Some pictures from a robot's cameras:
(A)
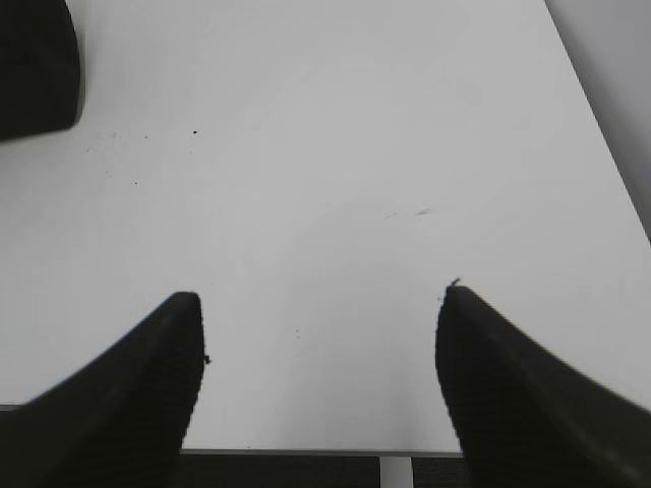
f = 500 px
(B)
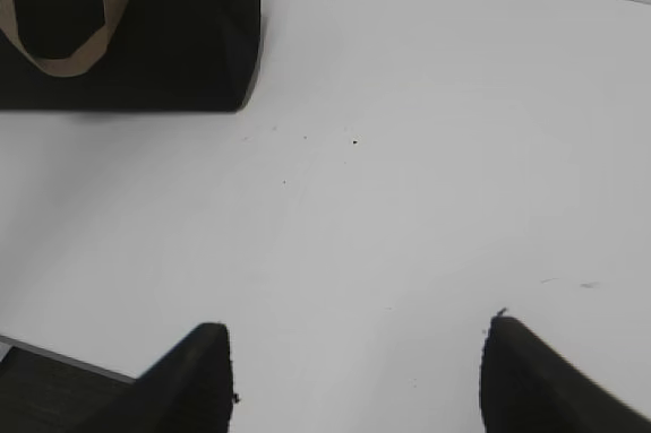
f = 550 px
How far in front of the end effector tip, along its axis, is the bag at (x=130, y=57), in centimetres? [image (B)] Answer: 38.2 cm
